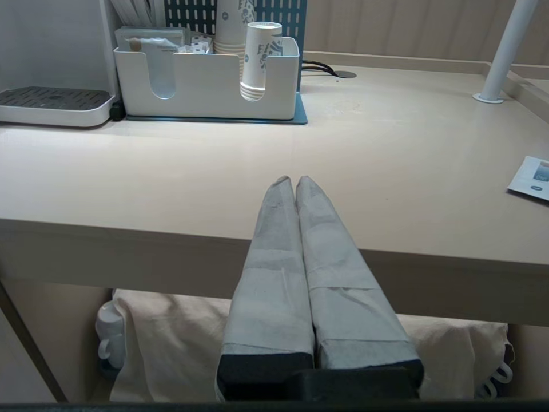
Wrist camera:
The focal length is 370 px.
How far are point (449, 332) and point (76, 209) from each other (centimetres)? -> roughly 61.0 centimetres
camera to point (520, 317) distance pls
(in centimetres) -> Point (520, 317) sits about 42.1 centimetres away.
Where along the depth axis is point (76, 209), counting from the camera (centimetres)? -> Approximately 40.0 centimetres.
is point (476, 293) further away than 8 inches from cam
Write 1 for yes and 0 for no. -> 1
